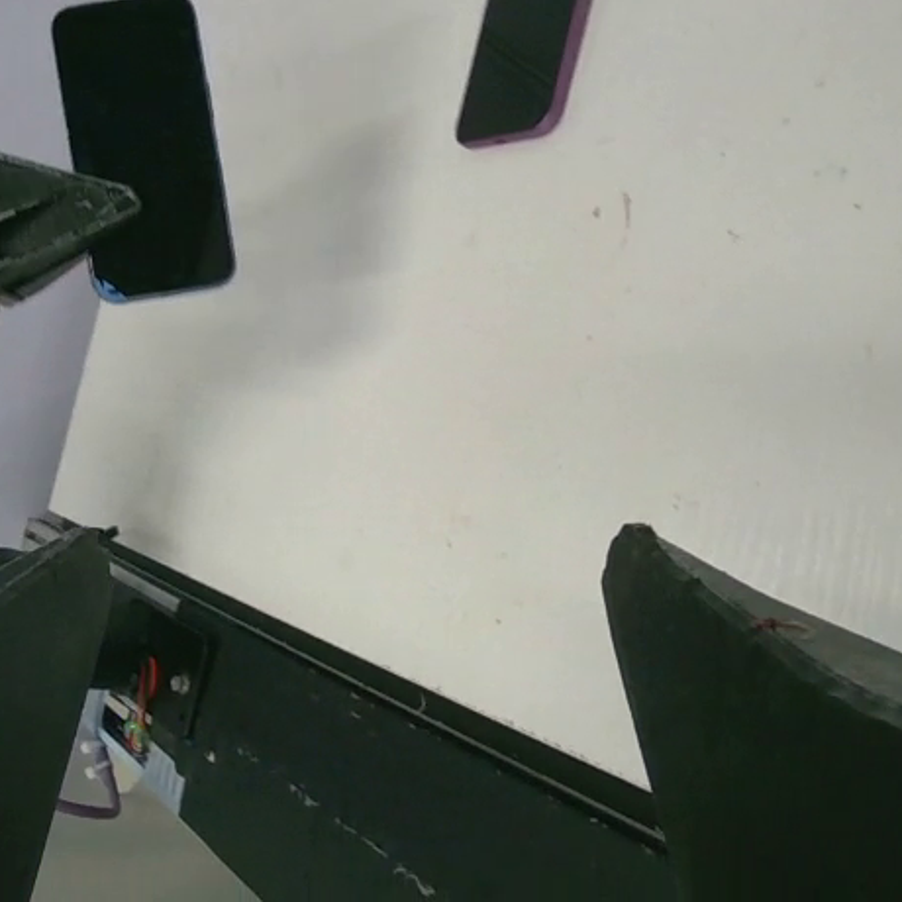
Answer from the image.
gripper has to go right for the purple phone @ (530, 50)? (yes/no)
yes
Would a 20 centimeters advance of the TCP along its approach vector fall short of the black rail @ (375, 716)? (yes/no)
no
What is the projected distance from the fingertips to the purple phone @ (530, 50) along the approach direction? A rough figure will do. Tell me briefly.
Looks like 35 centimeters.
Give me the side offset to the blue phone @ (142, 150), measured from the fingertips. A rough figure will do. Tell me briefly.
11 centimeters left.
